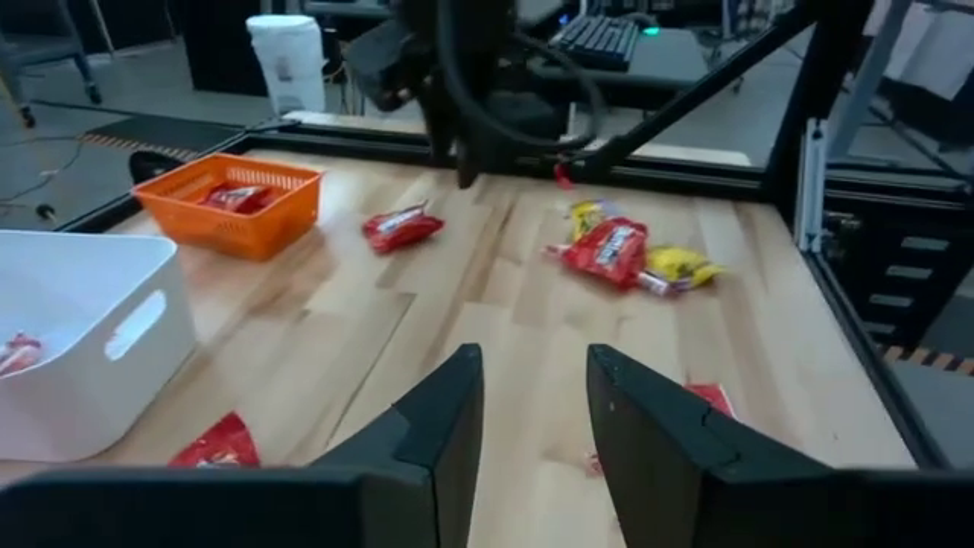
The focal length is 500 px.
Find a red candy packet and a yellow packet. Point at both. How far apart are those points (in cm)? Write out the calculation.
Red candy packet: pixel (397, 229), depth ≈ 50.5 cm
Yellow packet: pixel (674, 264), depth ≈ 46.0 cm
Difference across the image ≈ 26.9 cm
Depth difference = 50.5 − 46.0 = 4.5 cm
Distance = √(difference across the image² + depth difference²) = √(26.9² + 4.5²) = 27.3 cm
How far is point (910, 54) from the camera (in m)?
3.22
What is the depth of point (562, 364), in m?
0.37
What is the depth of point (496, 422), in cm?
32.6
